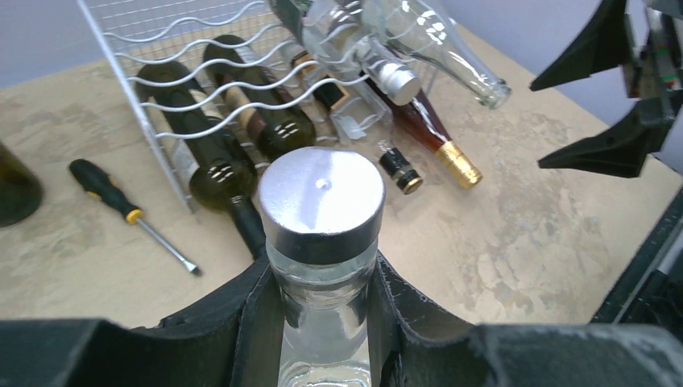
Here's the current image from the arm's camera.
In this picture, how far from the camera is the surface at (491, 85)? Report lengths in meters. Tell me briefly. Approximately 0.359 metres.
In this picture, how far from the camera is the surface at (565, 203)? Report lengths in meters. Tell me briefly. Approximately 0.487 metres.
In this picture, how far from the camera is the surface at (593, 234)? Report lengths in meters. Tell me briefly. Approximately 0.466 metres.
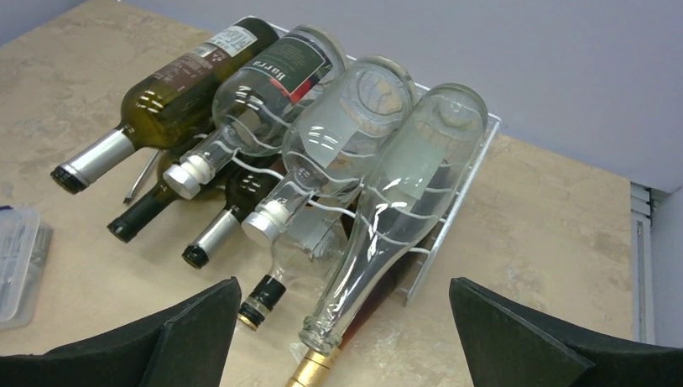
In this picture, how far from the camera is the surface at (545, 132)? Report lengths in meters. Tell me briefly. Approximately 0.590 metres.
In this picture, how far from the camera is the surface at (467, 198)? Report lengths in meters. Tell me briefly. Approximately 0.535 metres.
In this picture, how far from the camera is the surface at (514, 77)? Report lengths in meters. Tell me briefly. Approximately 0.549 metres.
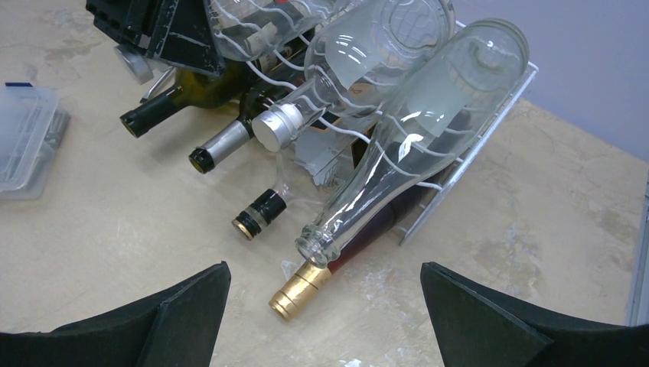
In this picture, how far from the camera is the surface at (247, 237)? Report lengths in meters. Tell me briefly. Approximately 0.334 metres.
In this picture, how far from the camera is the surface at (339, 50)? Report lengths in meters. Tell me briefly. Approximately 0.298 metres.
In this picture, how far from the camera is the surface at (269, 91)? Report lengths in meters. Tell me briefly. Approximately 0.402 metres.
